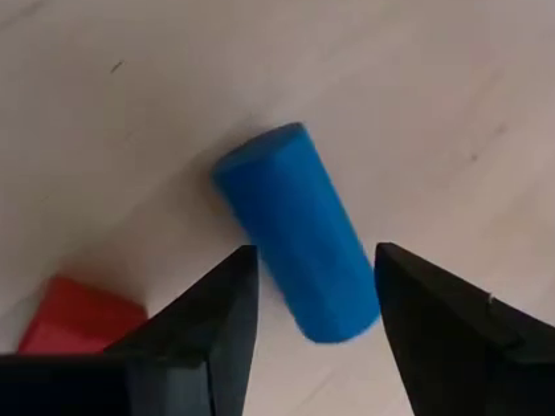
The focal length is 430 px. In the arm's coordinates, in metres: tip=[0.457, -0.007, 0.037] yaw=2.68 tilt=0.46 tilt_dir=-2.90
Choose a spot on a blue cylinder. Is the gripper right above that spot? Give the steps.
Blue cylinder: pixel (300, 229)
Where the gripper would land: (291, 259)
Gap right in the picture ≈ 0.001 m
Gap up in the picture ≈ 0.008 m
Picture right, in the arm's axes = (cos(yaw), sin(yaw)) = (cos(2.68), sin(2.68)) = (-0.895, 0.445)
Picture up, in the arm's axes = (-sin(yaw), cos(yaw)) = (-0.445, -0.895)
Move = gap right * picture right + gap up * picture up = 0.001 * (-0.895, 0.445) + 0.008 * (-0.445, -0.895) = (-0.004, -0.007) m
New position = tip + move = (0.457, -0.007) + (-0.004, -0.007) = (0.453, -0.014) m
Length of the move = sqrt((-0.004)^2 + (-0.007)^2) = 0.008 m
Lined up (within 0.02 m)? 0.008 < 0.02, so yes
